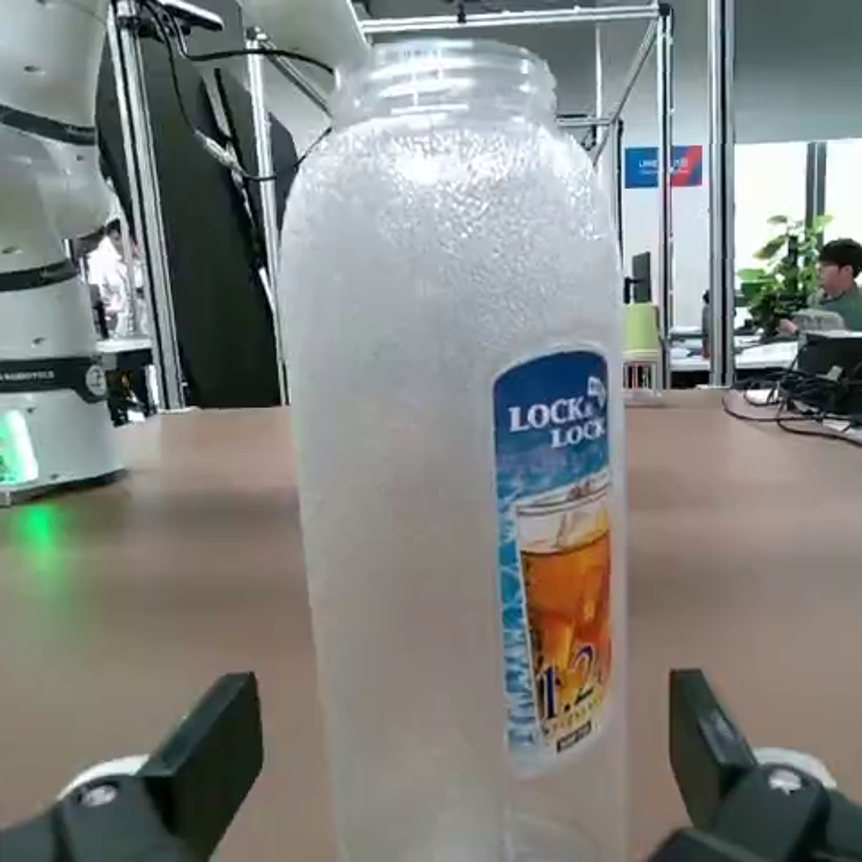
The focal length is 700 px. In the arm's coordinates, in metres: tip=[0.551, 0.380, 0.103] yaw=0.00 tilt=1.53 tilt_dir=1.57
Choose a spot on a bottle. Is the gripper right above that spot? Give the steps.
Bottle: at (453, 279)
Going straight down, the gripper lands: below the picture
Error right in the picture ≈ -0.001 m
Error up in the picture ≈ 0.007 m
Picture right, in the arm's axes = (cos(yaw), sin(yaw)) = (cos(0.00), sin(0.00)) = (1.000, 0.000)
Picture up, in the arm's axes = (-sin(yaw), cos(yaw)) = (0.000, 1.000)
Move = error right × picture right + error up × picture up = -0.001 × (1.000, 0.000) + 0.007 × (0.000, 1.000) = (-0.001, 0.007) m
Target = tip + move = (0.551, 0.380) + (-0.001, 0.007) = (0.550, 0.387) m
Length of the move = √((-0.001)² + 0.007²) = 0.007 m
Lined up (within 0.02 m)? 0.007 < 0.02, so yes
